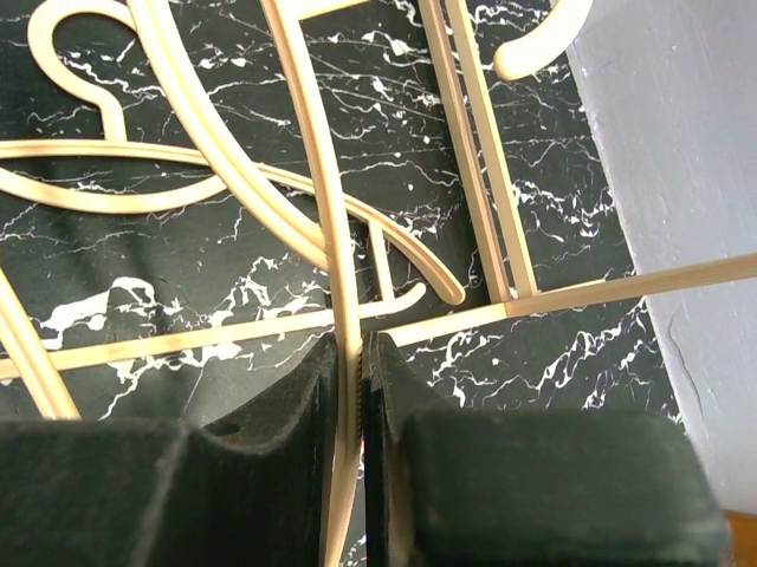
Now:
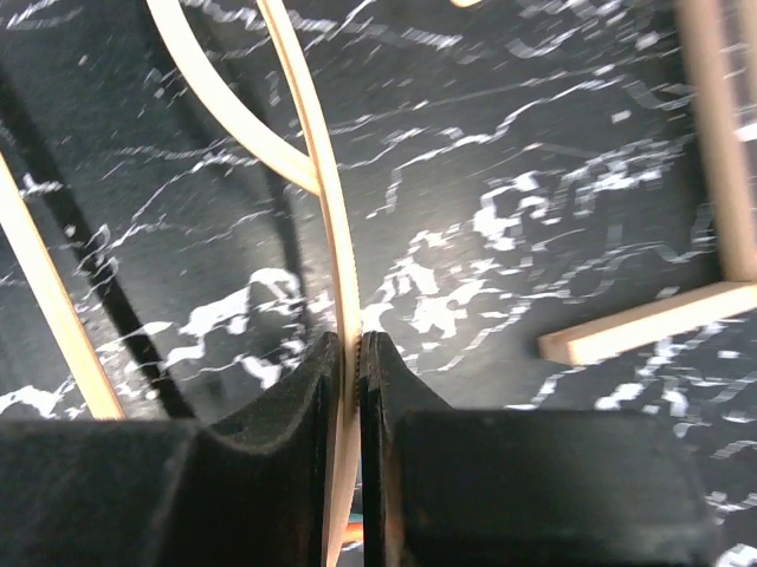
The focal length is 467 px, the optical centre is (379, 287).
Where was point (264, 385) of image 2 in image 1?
[119, 375]
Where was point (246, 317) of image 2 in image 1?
[105, 316]
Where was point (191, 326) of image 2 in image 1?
[51, 321]
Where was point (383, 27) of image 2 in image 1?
[234, 105]
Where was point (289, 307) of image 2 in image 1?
[145, 310]
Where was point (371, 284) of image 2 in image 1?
[218, 294]
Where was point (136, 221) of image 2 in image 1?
[6, 230]
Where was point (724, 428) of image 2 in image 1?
hidden
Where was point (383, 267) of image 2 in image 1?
[230, 282]
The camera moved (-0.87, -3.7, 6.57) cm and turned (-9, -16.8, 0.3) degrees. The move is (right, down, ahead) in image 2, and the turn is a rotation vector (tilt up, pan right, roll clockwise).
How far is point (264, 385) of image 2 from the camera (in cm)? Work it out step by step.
In image 1: (119, 375)
Lens distortion: small
Corrected for the turn = (119, 375) rotated by (9, 16.8, -0.3) degrees = (280, 296)
Disparity in y = 296 − 385 = -89 px
Pixels from centre = 296 − 287 = 9 px
Depth = (focal length × move down − pixels from centre × move ahead) ÷ disparity = (467 × (-3.7) − 9 × 6.57) ÷ (-89) = (-1727.9 − 59.13) ÷ (-89) = -1787.03 ÷ (-89) = 20.1 cm
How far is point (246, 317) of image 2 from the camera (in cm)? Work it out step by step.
In image 1: (105, 316)
Lens distortion: small
Corrected for the turn = (105, 316) rotated by (9, 16.8, -0.3) degrees = (266, 244)
Disparity in y = 244 − 317 = -73 px
Pixels from centre = 244 − 287 = -43 px
Depth = (focal length × move down − pixels from centre × move ahead) ÷ disparity = (467 × (-3.7) − (-43) × 6.57) ÷ (-73) = (-1727.9 − (-282.51)) ÷ (-73) = -1445.39 ÷ (-73) = 19.8 cm
